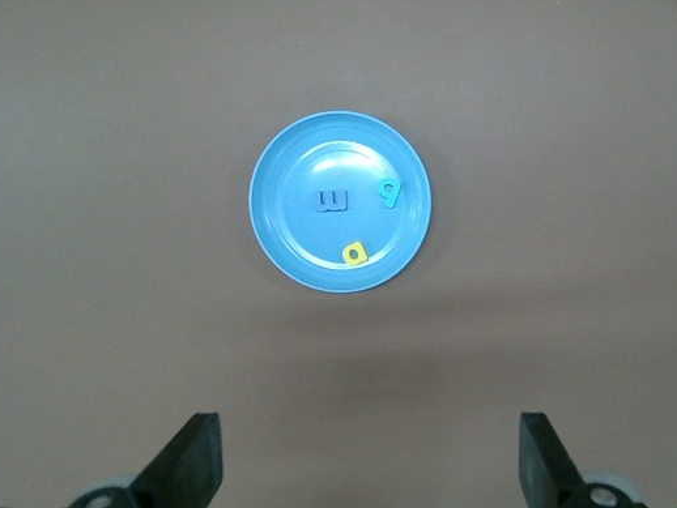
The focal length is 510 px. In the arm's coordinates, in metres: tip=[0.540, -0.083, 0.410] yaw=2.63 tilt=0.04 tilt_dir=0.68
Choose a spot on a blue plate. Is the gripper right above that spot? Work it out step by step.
Blue plate: at (340, 195)
Where the gripper would land: (400, 244)
Gap right in the image ≈ -0.065 m
Gap up in the image ≈ 0.055 m
Image right, in the arm's axes = (cos(yaw), sin(yaw)) = (cos(2.63), sin(2.63)) = (-0.872, 0.490)
Image up, in the arm's axes = (-sin(yaw), cos(yaw)) = (-0.490, -0.872)
Move = gap right × image right + gap up × image up = -0.065 × (-0.872, 0.490) + 0.055 × (-0.490, -0.872) = (0.030, -0.080) m
New position = tip + move = (0.540, -0.083) + (0.030, -0.080) = (0.570, -0.163) m
Length of the move = √(0.030² + (-0.080)²) = 0.085 m
Lined up (within 0.02 m)? 0.085 ≥ 0.02, so no
